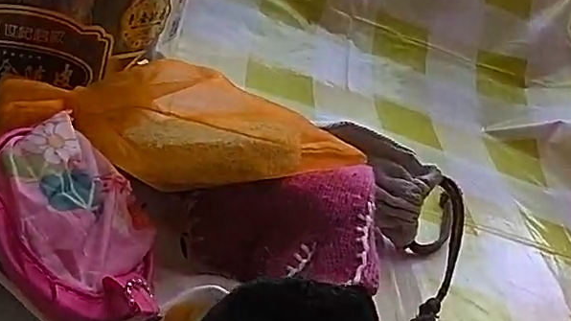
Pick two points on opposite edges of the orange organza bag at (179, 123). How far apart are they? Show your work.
Real size ≈ 5.3 cm
Opposite edges: (179, 59), (179, 191)
Size in pixels = 191 - 59 = 132 px
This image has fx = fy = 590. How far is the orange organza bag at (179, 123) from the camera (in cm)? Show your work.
Depth = focal length × real size / size in pixels = 590 × 5.3 / 132 = 23.7 cm
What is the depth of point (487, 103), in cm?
54.1
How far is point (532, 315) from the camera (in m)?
0.337
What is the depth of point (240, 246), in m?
0.247
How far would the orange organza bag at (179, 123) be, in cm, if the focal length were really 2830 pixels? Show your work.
Depth = focal length × real size / size in pixels = 2830 × 5.3 / 132 = 113.6 cm
